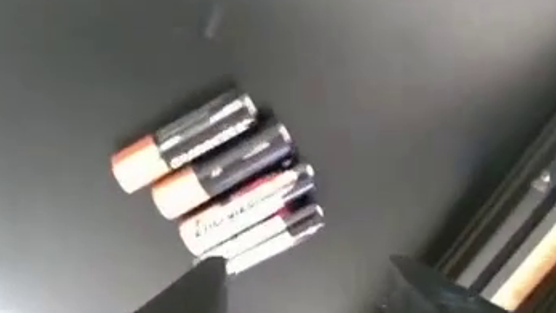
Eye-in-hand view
Query: camera to pixel x=356, y=211 distance pls
I need it in centimeters. No need to be exact. Use a full sentence.
Result: The camera is separated from pixel x=356, y=211 by 22 centimetres.
Query: between pixel x=335, y=251 and pixel x=66, y=132 which is further from camera
Use a full sentence.
Result: Ranking pixel x=335, y=251 and pixel x=66, y=132 by depth, the farther comes out as pixel x=335, y=251.
Query: Find the distance between pixel x=66, y=132 and pixel x=104, y=268. I need it in centimeters. No need to be exact. Use a full sentence.
Result: The Euclidean distance from pixel x=66, y=132 to pixel x=104, y=268 measures 6 centimetres.
Query: What's the distance to pixel x=545, y=260 from the camera position (centimeters)? No need to be exact. Use a full sentence.
Result: In camera coordinates, pixel x=545, y=260 has a depth of 23 centimetres.
Query: Pixel x=335, y=251 from pixel x=7, y=66, distance (centimeters)? No need to be exact. Use a full sentence.
Result: The direct distance between pixel x=335, y=251 and pixel x=7, y=66 works out to 14 centimetres.
Query: From the camera's viewpoint, is pixel x=112, y=265 closer in than pixel x=7, y=66? Reply YES or NO.
Result: NO
Query: Next, the distance between pixel x=356, y=211 and pixel x=545, y=260. I need it in centimeters. No need to be exact. Use a full sentence.
Result: Pixel x=356, y=211 and pixel x=545, y=260 sit about 9 centimetres from each other.
